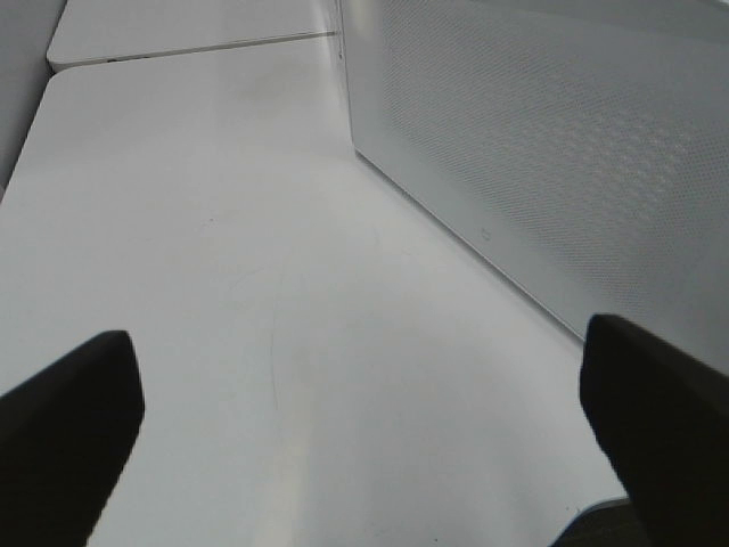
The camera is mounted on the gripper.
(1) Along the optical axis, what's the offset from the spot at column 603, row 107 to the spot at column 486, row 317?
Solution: ~0.135 meters
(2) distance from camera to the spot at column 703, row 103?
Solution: ~0.239 meters
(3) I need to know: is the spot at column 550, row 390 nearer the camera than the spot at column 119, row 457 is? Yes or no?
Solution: no
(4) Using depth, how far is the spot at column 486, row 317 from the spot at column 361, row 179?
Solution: ~0.186 meters
